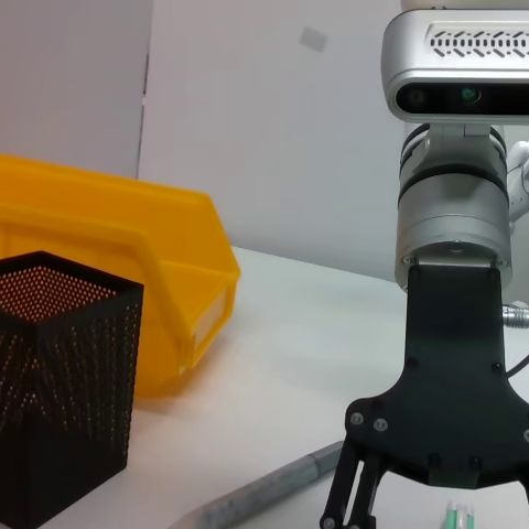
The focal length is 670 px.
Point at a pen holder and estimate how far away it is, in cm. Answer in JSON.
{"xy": [67, 314], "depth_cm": 30.0}
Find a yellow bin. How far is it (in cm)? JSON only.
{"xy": [168, 239], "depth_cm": 53.5}
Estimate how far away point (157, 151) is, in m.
0.84
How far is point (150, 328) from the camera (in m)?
0.42
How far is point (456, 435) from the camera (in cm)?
23.1
